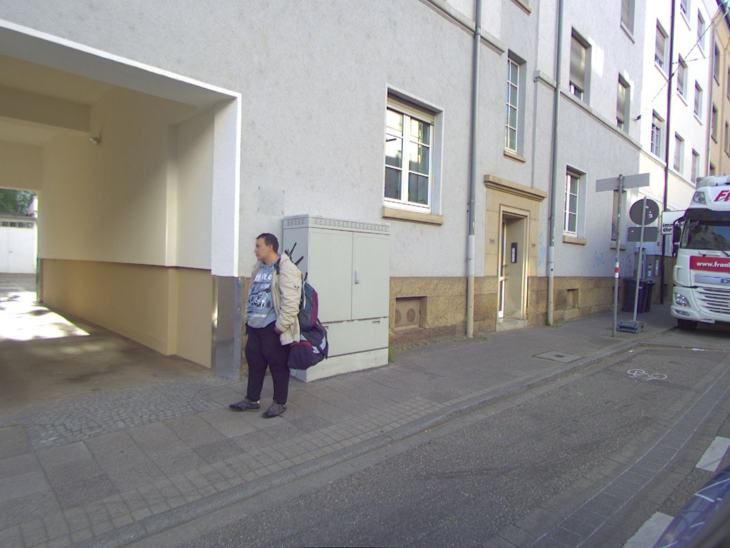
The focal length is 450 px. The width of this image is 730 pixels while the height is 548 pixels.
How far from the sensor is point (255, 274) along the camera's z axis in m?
4.16

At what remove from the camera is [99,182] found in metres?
8.24

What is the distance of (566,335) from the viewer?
9048 millimetres

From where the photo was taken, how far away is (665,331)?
1075 centimetres

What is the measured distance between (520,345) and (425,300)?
1764mm

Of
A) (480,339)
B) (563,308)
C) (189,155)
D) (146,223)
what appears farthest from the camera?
(563,308)

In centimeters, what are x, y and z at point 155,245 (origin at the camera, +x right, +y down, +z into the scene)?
(-300, -40, 637)

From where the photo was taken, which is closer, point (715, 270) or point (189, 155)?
point (189, 155)

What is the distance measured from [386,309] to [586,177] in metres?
8.72

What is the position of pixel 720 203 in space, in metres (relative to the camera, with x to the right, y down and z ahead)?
(8.19, -1.57, 10.80)

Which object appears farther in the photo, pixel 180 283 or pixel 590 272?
pixel 590 272

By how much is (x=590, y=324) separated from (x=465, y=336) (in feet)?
14.2

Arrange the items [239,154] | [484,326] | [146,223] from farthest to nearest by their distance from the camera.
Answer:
[484,326], [146,223], [239,154]

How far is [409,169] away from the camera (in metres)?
7.42

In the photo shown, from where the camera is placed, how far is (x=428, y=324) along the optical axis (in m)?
7.64

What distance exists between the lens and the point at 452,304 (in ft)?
26.5

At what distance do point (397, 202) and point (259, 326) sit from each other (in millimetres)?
3867

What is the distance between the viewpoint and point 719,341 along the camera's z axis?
963 cm

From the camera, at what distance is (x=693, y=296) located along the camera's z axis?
1099cm

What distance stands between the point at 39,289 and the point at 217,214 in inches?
404

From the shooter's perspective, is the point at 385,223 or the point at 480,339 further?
the point at 480,339

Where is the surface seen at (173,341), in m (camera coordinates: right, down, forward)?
(-2.69, 0.91, 6.25)

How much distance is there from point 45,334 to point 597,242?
13.5 m
